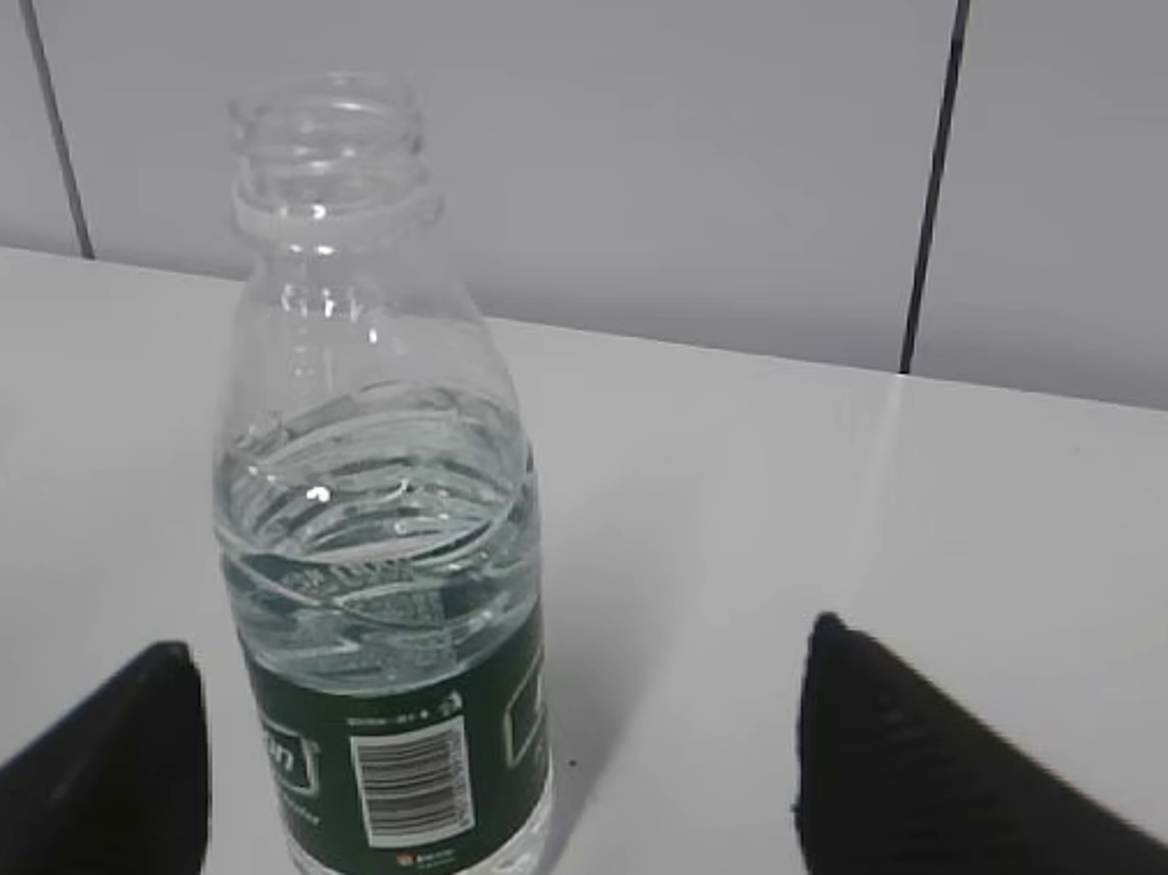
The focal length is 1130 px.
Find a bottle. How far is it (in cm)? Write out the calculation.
Position in the image: (384, 550)
Endpoints: (214, 525), (536, 493)
Size in the image = sqrt((536 - 214)^2 + (525 - 493)^2) = 324 px
True size: about 6.0 cm
Distance = focal length * true size / size in the image = 1130 * 6.0 / 324 = 20.9 cm
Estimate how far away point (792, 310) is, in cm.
48.4
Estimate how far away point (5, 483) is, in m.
0.415
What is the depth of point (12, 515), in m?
0.398
